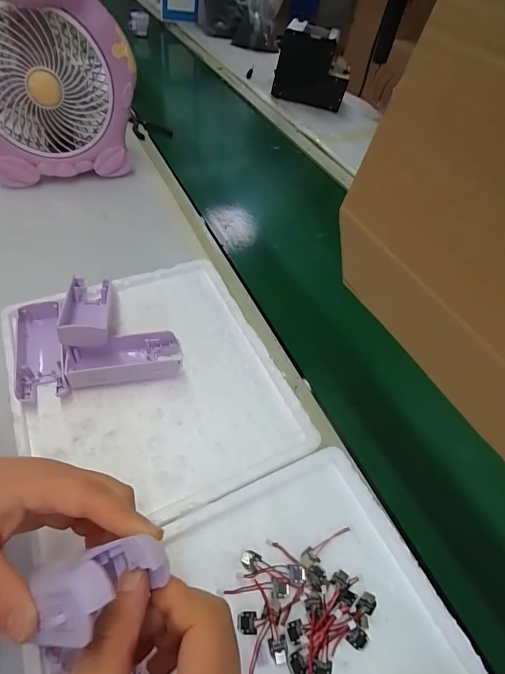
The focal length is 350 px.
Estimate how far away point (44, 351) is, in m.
0.344
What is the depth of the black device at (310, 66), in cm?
86.2
